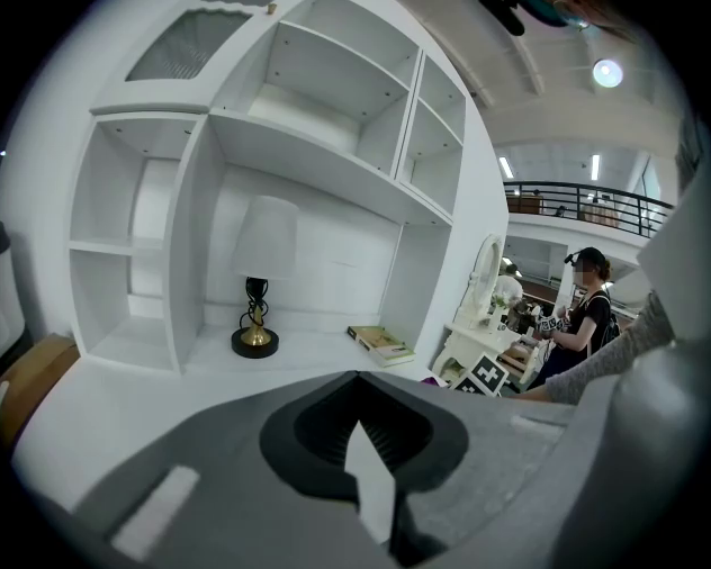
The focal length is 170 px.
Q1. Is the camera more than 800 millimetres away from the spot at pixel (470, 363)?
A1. Yep

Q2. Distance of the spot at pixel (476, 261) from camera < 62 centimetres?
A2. Nope

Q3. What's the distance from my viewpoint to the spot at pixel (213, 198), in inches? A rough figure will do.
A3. 13 inches

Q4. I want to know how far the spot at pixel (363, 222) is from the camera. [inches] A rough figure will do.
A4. 25 inches

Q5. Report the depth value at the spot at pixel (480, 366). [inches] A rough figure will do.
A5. 9 inches

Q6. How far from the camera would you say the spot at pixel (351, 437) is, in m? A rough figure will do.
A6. 0.25 metres

